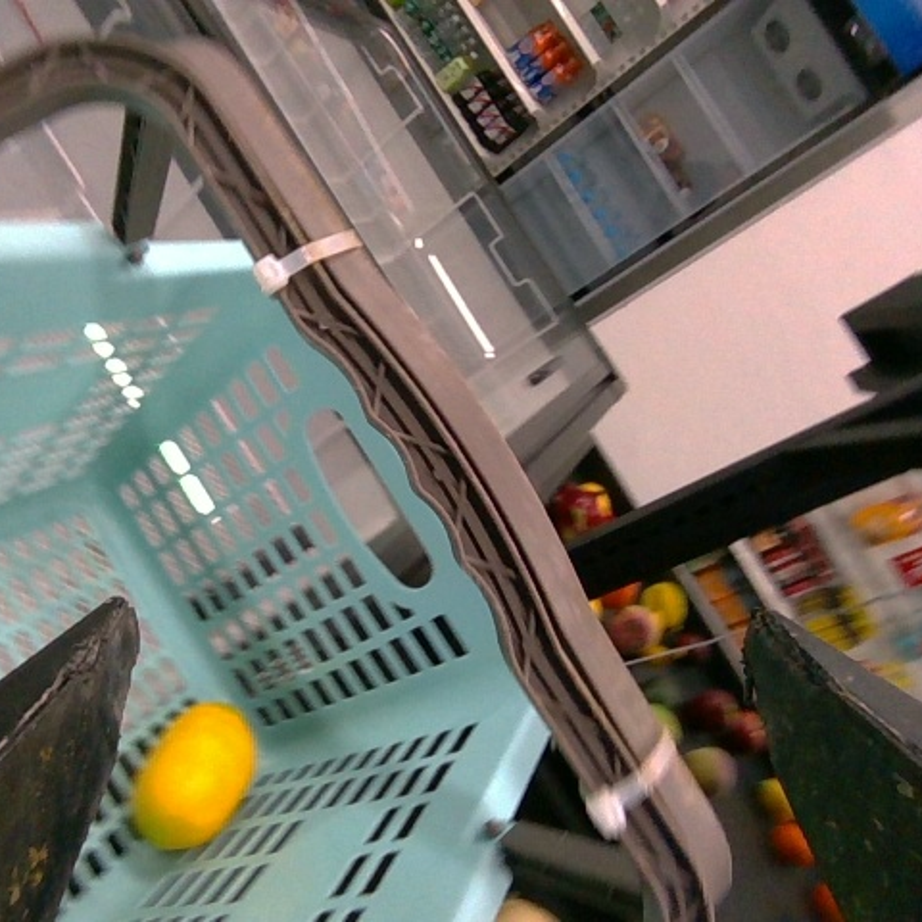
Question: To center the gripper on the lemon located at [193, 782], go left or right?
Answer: Left for the lemon located at [193, 782].

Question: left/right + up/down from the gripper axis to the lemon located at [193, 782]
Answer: You'd move 9.8 centimetres to the left and 25.6 centimetres down.

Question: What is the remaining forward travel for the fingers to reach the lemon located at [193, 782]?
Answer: The lemon located at [193, 782]: 17.3 centimetres.

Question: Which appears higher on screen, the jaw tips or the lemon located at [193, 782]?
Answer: In the image, the jaw tips appear higher than the lemon located at [193, 782].

